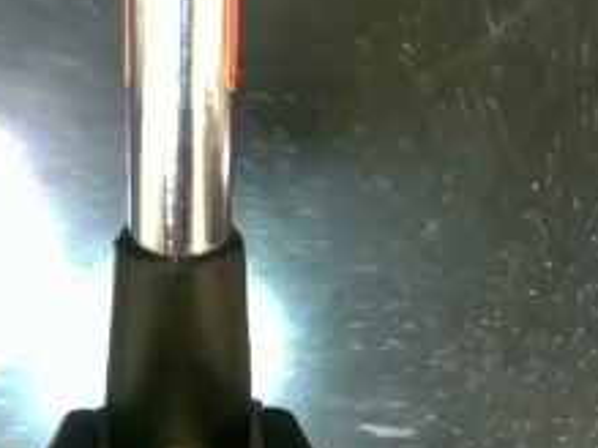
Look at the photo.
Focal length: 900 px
distance to the spot at (364, 69) minus distance to the spot at (184, 383) (centimeters) ... 12.0
estimated depth of the spot at (438, 307) (centimeters) ... 21.7
the spot at (421, 233) z-depth (centimeters) ... 21.3
viewer distance to the spot at (359, 419) (centimeters) ... 22.1
point-to-point distance the spot at (359, 419)–the spot at (88, 263) (centimeters) ... 7.4
